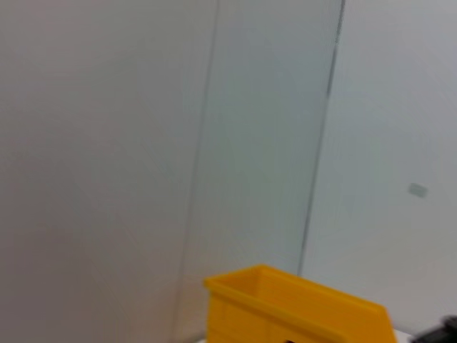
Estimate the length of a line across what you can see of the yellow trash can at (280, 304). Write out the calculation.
Physical span ≈ 21.2 cm
Edge pixels: (208, 304), (377, 304)
Span in pixels = 377 - 208 = 169 px
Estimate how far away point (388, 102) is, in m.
0.843
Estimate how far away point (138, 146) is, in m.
0.491
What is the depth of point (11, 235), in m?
0.386
